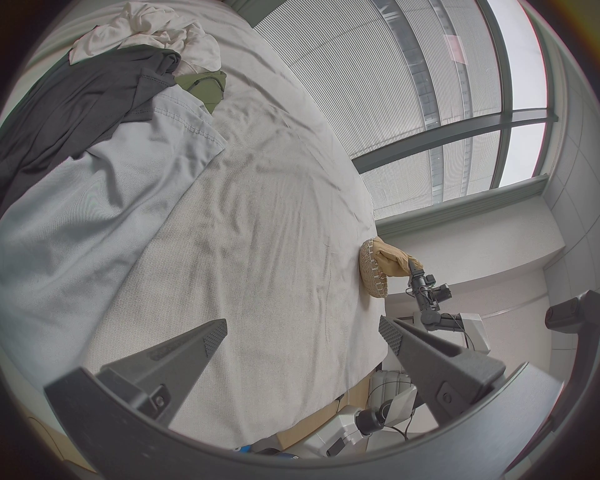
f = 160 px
the point at (370, 264) camera depth:
59 cm.
depth at the point at (288, 252):
33 cm.
more remote of the point at (407, 315) and the point at (316, 351):
The point at (407, 315).
z offset the point at (392, 203) from the point at (406, 124):
66 cm.
